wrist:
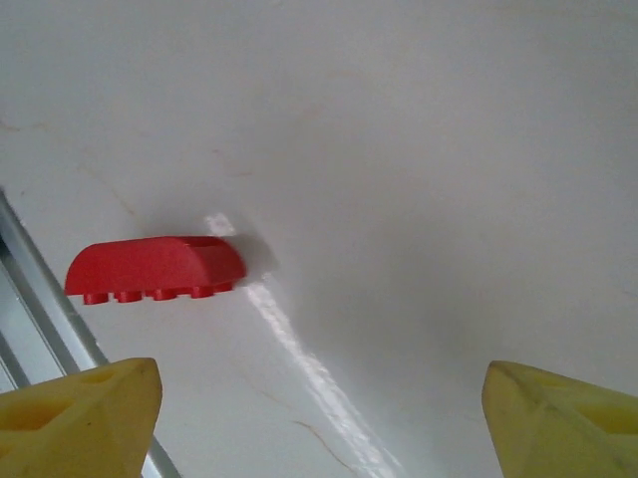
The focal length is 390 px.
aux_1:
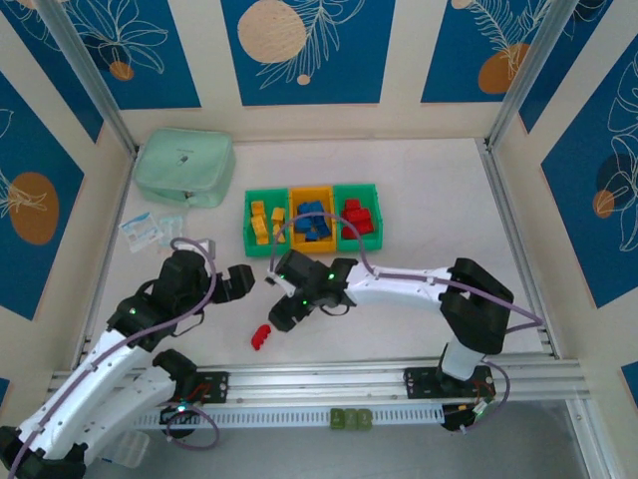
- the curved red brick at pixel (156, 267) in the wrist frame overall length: 7 centimetres.
